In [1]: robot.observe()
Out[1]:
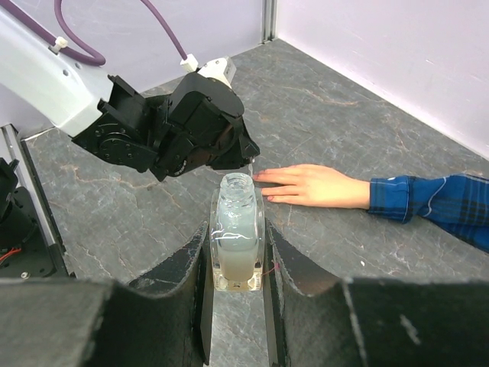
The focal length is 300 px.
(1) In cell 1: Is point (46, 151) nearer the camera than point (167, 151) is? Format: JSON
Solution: {"answer": false}
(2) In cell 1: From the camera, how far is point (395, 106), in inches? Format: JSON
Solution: {"answer_in": 26.0}
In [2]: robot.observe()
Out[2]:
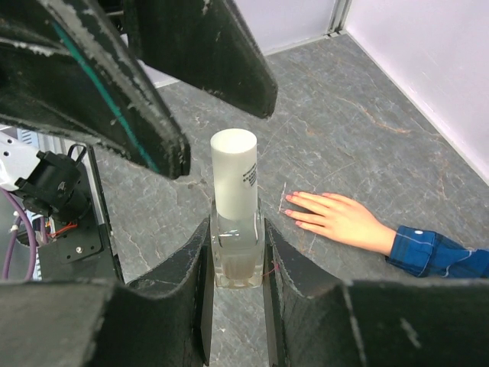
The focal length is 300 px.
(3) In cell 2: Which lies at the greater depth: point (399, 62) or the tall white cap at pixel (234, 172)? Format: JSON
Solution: {"answer": "point (399, 62)"}
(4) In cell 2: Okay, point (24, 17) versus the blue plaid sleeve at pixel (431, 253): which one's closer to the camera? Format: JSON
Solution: {"answer": "point (24, 17)"}
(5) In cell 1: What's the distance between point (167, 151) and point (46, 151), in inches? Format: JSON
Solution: {"answer_in": 16.1}
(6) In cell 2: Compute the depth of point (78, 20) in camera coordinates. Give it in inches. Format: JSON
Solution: {"answer_in": 2.6}
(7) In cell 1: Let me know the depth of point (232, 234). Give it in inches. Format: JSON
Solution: {"answer_in": 4.4}
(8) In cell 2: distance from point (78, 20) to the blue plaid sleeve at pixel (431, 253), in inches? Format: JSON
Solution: {"answer_in": 20.7}
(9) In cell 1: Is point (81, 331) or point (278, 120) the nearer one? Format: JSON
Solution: {"answer": "point (81, 331)"}
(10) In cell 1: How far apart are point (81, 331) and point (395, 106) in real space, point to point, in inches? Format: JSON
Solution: {"answer_in": 29.3}
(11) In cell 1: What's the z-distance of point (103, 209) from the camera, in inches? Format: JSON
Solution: {"answer_in": 19.9}
